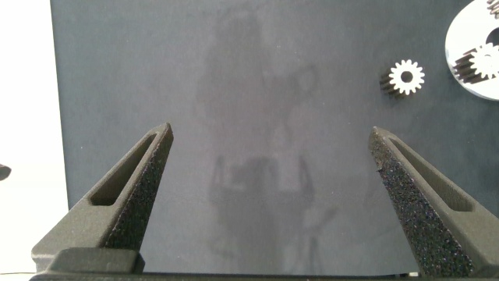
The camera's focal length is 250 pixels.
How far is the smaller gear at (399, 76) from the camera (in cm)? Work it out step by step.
Real size ≈ 4.1 cm
Edge pixels: (391, 68), (415, 92)
Size in the image = √((415 − 391)² + (92 − 68)²) = 34 px
Distance = focal length × real size / size in the image = 250 × 4.1 / 34 = 30.1 cm
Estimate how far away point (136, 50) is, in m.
0.34
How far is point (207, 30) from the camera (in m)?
0.34
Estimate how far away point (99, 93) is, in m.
0.34
